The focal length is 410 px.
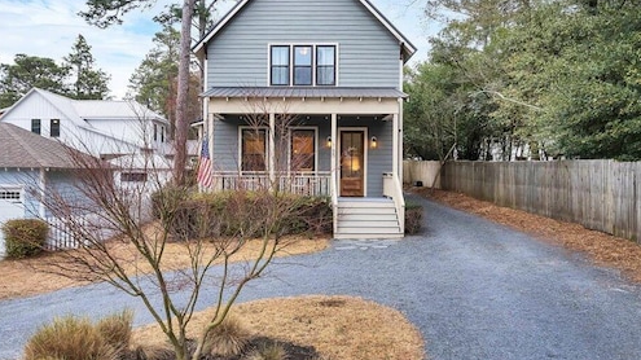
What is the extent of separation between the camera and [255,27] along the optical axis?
14.1 m

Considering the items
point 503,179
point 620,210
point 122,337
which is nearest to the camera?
point 122,337

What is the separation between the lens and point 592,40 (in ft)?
38.0

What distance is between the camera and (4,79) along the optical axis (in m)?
40.9

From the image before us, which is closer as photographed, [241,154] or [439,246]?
[439,246]

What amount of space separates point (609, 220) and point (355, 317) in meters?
8.02

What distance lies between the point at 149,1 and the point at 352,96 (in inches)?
395

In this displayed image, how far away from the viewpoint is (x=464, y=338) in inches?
200

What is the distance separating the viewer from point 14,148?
12266mm

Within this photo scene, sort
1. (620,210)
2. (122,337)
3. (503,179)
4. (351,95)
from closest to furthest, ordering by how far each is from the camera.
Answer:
1. (122,337)
2. (620,210)
3. (351,95)
4. (503,179)

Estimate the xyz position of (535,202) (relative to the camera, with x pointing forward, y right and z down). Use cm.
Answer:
(1405, 700, 73)

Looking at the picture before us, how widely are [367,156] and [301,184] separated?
350cm

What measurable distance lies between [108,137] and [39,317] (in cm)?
1792

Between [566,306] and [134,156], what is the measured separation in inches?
249

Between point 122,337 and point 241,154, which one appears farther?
point 241,154

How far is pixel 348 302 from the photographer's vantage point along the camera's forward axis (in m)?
6.38

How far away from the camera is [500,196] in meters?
16.8

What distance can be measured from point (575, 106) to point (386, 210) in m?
5.55

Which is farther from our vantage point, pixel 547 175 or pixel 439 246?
pixel 547 175

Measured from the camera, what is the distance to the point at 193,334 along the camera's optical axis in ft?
16.0

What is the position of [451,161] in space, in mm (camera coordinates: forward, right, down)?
(23764, 7318, -1088)

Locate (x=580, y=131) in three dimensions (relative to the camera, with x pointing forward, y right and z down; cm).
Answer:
(1152, 693, -132)

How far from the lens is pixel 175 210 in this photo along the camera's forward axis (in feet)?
12.1
